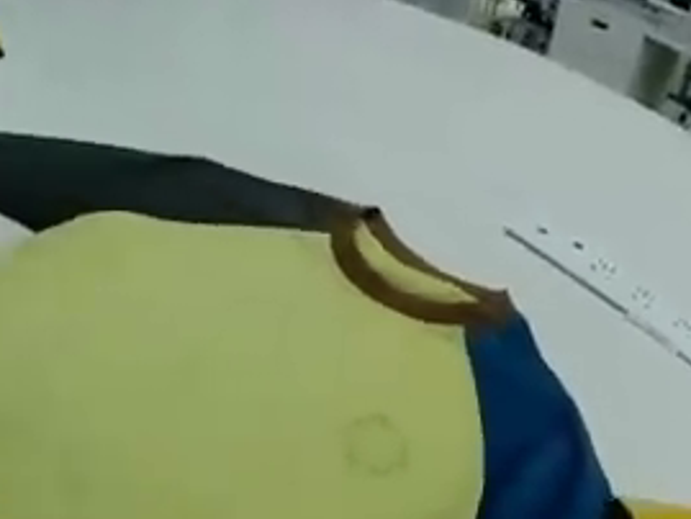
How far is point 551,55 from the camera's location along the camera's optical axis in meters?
2.118

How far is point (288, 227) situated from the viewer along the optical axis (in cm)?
39.1

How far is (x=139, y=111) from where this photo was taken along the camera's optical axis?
0.515m

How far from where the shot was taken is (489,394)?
0.294 m

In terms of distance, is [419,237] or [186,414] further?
[419,237]

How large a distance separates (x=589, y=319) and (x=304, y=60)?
508 millimetres

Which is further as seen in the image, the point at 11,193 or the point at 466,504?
the point at 11,193

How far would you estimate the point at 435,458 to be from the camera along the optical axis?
0.844 feet

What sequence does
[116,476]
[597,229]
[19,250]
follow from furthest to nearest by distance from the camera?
[597,229], [19,250], [116,476]

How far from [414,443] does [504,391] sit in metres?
0.068

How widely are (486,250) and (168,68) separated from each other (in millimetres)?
454

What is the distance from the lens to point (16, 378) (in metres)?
0.249

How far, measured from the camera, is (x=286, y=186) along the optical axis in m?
0.434

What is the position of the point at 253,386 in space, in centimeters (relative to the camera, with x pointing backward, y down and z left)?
(-27.7, 6.7, 4.8)

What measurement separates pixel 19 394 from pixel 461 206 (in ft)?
1.190

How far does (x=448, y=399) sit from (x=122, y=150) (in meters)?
0.349

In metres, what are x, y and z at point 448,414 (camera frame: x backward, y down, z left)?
(-0.281, 0.083, -0.056)

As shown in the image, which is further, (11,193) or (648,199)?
(648,199)

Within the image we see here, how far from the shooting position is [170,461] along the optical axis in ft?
0.770

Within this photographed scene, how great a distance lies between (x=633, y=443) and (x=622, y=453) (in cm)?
1.3

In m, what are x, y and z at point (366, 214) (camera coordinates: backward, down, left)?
(-0.412, -0.034, -0.016)

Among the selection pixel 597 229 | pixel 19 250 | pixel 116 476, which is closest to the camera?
pixel 116 476

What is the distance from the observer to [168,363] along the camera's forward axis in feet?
0.914
